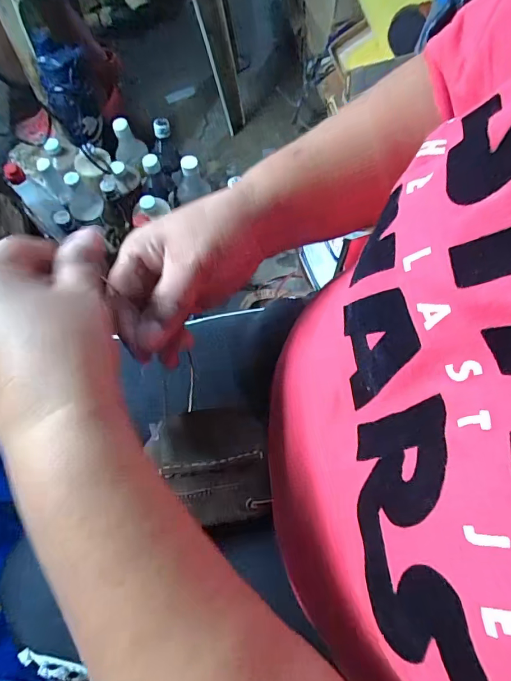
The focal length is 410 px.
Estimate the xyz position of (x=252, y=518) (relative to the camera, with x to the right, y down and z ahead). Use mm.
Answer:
(-3, 127, 289)

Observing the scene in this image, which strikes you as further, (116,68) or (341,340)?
(116,68)

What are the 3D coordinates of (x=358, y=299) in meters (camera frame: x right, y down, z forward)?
(0.052, -0.020, 0.211)

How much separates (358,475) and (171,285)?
0.147 metres

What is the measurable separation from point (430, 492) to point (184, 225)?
0.649 ft

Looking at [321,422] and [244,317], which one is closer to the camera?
[321,422]

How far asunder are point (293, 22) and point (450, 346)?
1.202 meters

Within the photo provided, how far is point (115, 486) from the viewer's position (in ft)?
0.499

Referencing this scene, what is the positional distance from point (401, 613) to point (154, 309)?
19.0cm

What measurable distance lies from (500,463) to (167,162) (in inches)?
35.58

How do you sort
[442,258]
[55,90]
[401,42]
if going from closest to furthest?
[442,258] < [55,90] < [401,42]

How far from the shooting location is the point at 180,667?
0.423ft

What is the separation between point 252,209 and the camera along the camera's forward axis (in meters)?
0.265

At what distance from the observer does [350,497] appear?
188 millimetres

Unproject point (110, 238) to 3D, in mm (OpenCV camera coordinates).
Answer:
(-267, -186, 779)

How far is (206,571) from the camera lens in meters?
0.157

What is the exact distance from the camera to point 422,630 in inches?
5.37

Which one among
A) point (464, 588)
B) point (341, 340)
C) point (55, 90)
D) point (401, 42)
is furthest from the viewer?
point (401, 42)

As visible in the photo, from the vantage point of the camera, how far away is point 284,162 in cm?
27.3

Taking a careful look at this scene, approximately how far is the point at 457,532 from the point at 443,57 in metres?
0.284

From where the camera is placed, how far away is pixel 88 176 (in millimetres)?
848

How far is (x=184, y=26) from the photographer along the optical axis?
3.825ft

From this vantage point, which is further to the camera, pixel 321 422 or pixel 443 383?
pixel 321 422
